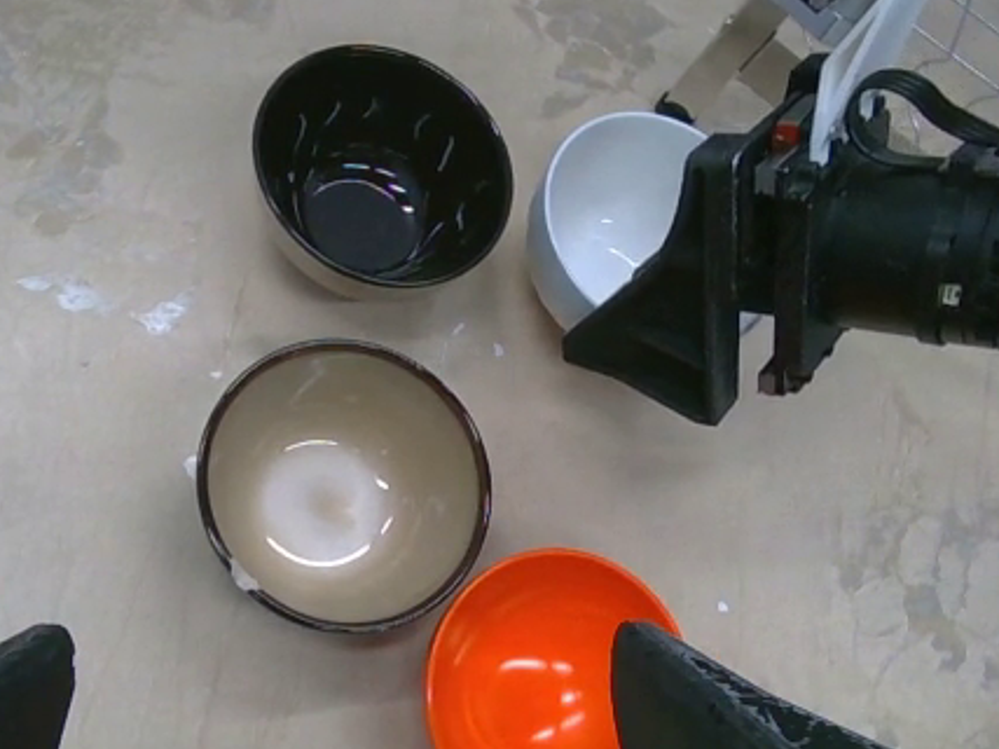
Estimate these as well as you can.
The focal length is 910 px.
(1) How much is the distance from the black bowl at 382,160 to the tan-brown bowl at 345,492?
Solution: about 15.9 cm
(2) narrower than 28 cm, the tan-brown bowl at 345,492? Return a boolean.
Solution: true
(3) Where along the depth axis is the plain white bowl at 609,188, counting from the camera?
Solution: about 43.3 cm
